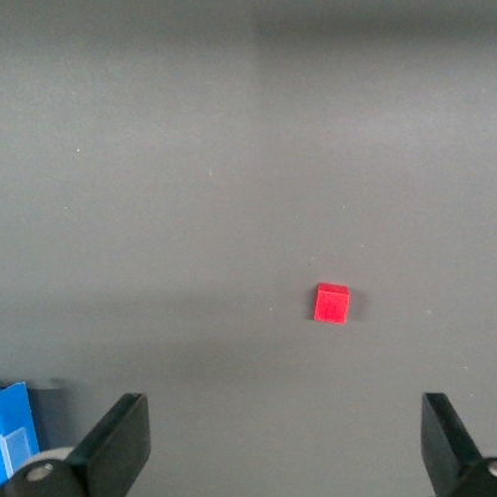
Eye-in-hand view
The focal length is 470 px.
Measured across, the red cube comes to 1.5 in.
